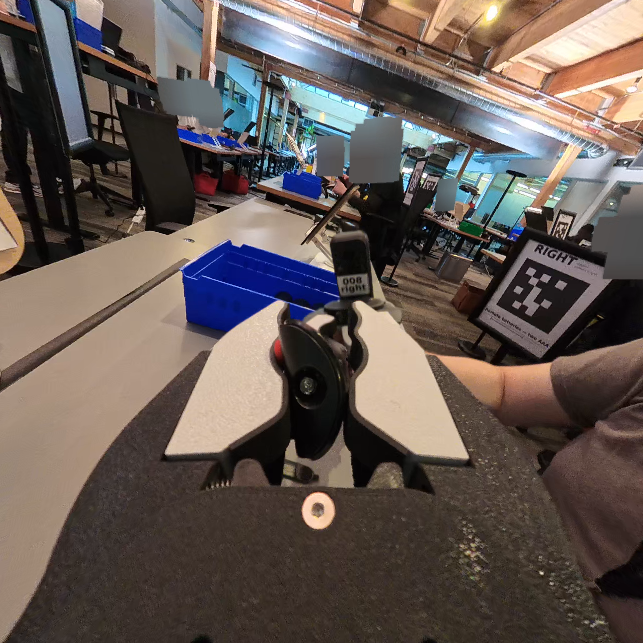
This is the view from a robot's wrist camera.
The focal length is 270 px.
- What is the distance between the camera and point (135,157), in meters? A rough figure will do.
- Around 1.06 m.
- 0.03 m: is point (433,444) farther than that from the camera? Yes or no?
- Yes
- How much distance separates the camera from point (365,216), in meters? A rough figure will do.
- Roughly 2.05 m.
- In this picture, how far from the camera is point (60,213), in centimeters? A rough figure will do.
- 200 cm or so.
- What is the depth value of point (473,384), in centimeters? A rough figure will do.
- It's roughly 42 cm from the lens.
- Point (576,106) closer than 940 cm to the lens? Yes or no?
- Yes
